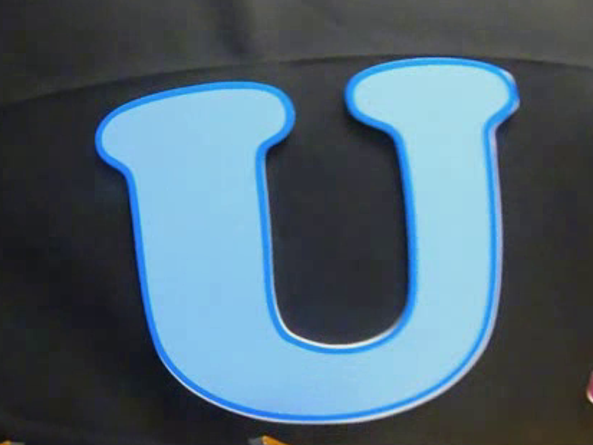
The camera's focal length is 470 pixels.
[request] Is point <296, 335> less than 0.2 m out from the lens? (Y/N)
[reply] N
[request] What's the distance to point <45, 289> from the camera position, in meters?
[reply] 0.381
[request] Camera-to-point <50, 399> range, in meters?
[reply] 0.391
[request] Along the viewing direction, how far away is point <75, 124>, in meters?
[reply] 0.371
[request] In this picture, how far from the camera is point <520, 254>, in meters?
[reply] 0.334
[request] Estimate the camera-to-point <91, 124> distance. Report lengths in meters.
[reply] 0.370
